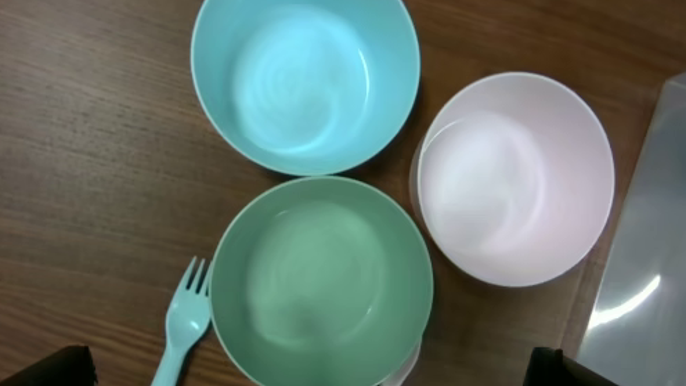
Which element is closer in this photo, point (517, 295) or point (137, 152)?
point (137, 152)

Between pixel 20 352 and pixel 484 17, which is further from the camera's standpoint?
pixel 484 17

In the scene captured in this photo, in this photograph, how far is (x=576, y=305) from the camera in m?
0.315

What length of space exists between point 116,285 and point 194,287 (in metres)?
0.046

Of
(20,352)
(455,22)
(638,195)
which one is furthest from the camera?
(638,195)

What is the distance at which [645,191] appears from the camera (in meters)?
0.327

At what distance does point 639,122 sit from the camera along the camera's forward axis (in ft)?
1.072

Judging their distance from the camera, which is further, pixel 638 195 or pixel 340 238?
pixel 638 195

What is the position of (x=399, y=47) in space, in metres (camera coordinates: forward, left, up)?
(0.255, -0.030, 0.080)

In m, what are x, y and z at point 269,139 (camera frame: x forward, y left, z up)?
(0.272, 0.046, 0.033)

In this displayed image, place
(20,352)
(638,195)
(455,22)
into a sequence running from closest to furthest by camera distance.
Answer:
(20,352) < (455,22) < (638,195)

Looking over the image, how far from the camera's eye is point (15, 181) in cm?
24.4

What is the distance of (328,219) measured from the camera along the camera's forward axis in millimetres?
278

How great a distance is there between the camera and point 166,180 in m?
0.262

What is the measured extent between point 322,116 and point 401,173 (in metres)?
0.062

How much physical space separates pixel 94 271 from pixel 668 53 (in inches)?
16.08

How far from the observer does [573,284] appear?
12.38 inches

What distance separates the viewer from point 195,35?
0.739 ft

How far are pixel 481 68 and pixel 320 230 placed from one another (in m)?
0.150

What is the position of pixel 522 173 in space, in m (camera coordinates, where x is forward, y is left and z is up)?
(0.305, -0.117, 0.012)

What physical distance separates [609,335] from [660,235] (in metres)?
0.079

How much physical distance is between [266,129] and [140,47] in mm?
88

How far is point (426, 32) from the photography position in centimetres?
29.6
